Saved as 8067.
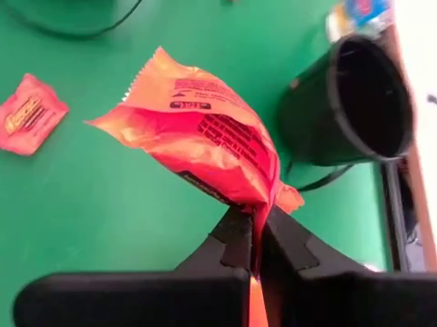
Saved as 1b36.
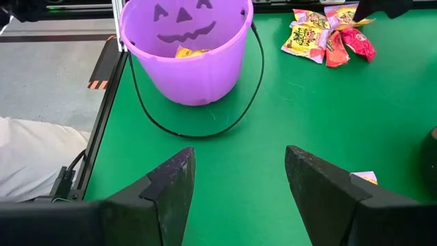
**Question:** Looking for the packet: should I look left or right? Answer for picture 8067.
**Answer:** left

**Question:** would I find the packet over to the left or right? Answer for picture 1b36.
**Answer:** right

